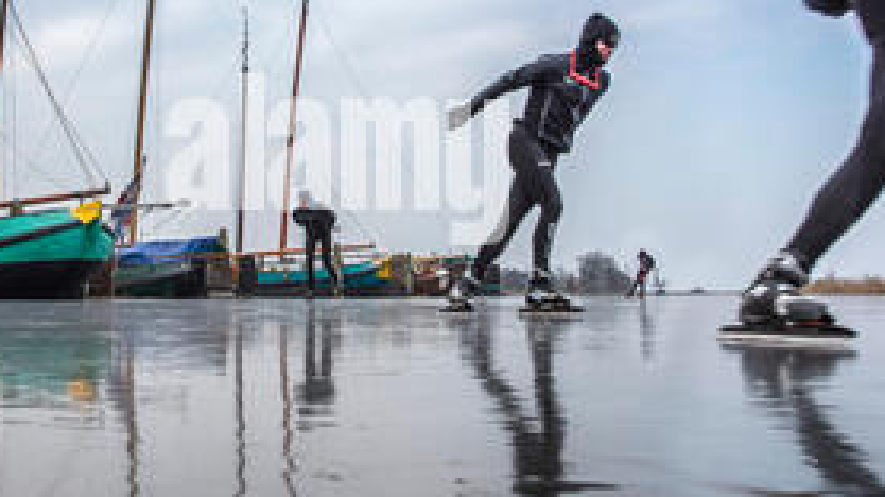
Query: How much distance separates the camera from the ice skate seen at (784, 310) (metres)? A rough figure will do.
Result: Around 4.09 m.
